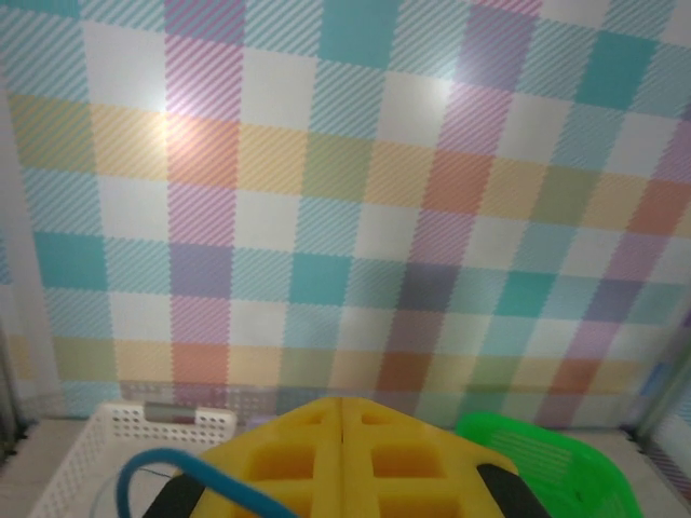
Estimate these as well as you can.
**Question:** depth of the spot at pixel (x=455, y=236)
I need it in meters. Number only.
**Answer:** 0.645

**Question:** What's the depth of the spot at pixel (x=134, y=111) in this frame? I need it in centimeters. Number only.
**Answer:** 51.0

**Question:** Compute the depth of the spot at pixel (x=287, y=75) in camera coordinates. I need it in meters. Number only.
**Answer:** 0.514

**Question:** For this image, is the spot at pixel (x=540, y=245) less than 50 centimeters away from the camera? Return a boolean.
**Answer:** False

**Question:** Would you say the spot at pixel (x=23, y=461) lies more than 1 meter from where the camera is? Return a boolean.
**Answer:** False

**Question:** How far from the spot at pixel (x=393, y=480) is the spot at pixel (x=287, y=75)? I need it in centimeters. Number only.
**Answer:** 52.6

